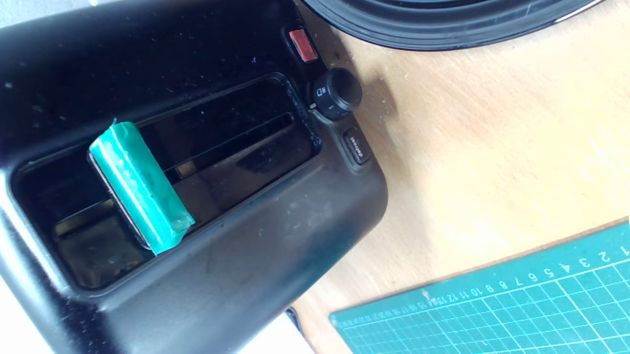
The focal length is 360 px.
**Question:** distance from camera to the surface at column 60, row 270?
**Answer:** Depth: 139 millimeters.

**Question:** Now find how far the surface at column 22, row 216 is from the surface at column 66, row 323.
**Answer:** About 44 millimeters.

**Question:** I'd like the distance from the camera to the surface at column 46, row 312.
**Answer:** 138 millimeters or so.

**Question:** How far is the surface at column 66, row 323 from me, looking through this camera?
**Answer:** I'd say 139 millimeters.

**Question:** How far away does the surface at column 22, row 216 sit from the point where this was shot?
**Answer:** 136 millimeters, roughly.

